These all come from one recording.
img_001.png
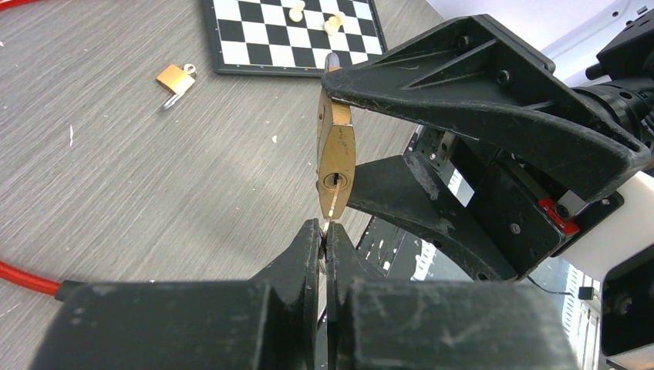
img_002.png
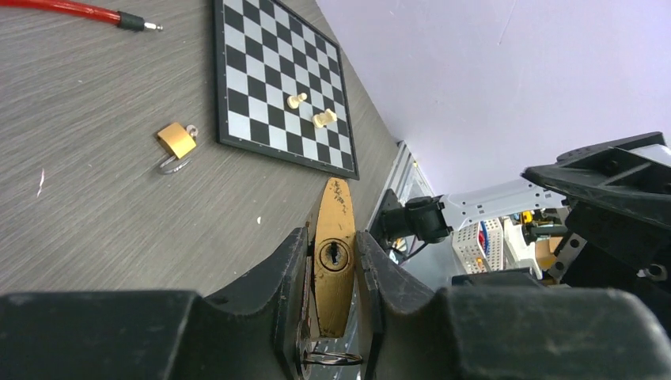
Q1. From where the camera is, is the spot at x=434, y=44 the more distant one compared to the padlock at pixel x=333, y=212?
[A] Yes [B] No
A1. A

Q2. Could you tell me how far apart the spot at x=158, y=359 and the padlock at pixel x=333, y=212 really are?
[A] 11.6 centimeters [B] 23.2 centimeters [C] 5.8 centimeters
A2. A

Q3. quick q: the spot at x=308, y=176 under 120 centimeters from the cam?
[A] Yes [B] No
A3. A

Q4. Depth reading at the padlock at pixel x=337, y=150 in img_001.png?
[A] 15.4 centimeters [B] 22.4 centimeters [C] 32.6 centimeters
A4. A

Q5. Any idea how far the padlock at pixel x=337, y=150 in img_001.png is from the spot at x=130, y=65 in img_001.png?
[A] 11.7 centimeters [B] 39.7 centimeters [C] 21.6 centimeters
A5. B

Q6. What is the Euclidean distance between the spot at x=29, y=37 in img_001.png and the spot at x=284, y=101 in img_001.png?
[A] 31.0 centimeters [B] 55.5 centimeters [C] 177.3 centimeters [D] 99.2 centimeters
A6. A

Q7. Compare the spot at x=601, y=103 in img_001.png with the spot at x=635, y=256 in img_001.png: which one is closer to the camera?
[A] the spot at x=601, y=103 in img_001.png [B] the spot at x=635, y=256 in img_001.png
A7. B

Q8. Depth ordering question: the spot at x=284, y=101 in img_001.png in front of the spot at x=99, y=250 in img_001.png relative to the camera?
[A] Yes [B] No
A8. B

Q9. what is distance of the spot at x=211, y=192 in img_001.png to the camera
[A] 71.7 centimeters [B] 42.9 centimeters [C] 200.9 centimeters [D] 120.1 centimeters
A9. B

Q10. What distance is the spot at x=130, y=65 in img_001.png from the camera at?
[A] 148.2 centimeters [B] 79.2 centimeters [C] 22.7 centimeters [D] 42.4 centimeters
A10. D

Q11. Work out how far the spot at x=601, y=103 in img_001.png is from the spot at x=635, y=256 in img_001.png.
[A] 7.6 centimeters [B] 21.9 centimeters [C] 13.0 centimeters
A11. A

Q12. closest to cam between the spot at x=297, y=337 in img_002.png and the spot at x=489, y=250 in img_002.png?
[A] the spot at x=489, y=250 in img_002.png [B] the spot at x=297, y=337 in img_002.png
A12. B

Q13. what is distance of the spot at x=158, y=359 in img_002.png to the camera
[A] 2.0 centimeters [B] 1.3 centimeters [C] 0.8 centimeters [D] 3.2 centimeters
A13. D

